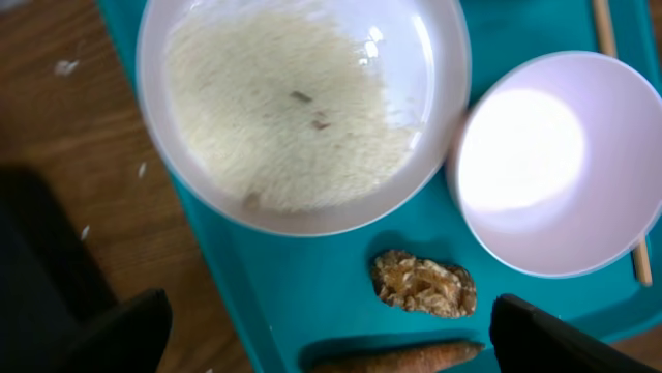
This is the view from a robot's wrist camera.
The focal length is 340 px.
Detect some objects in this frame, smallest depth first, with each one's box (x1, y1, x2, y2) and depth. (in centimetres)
1. white bowl: [138, 0, 470, 236]; 20.7 cm
2. white rice: [166, 9, 412, 211]; 20.9 cm
3. wooden chopstick: [593, 0, 653, 286]; 21.1 cm
4. brown crumbly food piece: [371, 251, 476, 318]; 21.5 cm
5. white bowl: [449, 52, 662, 278]; 21.7 cm
6. teal tray: [98, 0, 662, 372]; 23.1 cm

